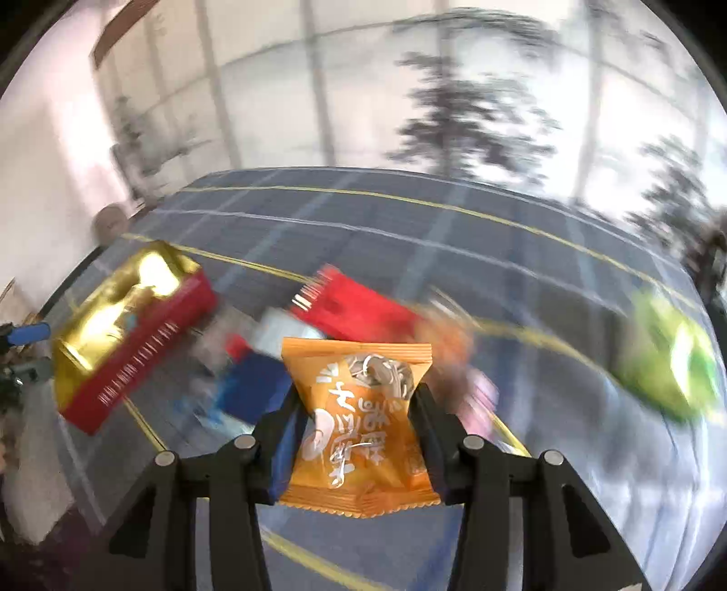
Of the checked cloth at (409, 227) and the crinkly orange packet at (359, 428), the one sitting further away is the checked cloth.
